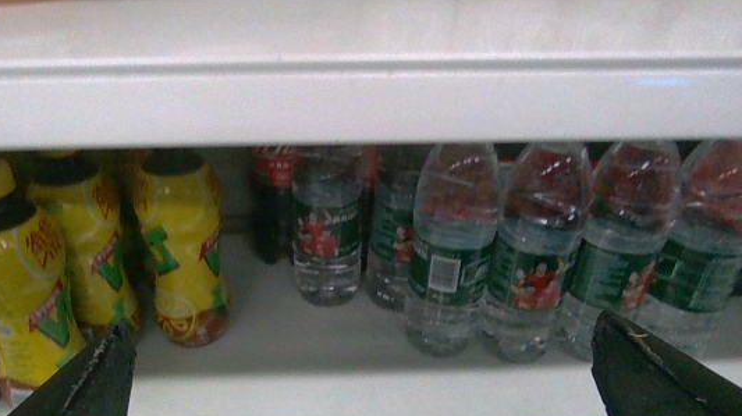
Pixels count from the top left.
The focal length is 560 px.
Looking down the gripper's axis, how far ahead of the tips is the dark green label at column 693, row 281 (centimetres)?
26.2
Measure the sideways offset of the dark green label at column 693, row 281 from the jaws. Answer in centimetres.
right 28.4
